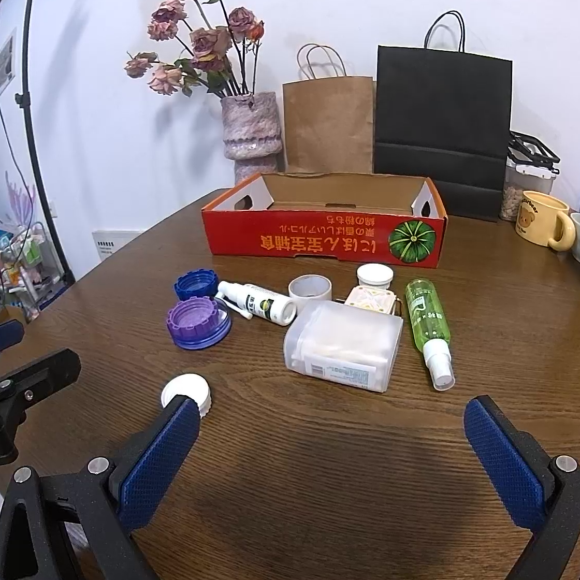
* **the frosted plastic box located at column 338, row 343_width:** 8 cm
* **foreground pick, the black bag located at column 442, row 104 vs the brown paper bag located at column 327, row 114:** the black bag
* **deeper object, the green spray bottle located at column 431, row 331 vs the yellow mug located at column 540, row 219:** the yellow mug
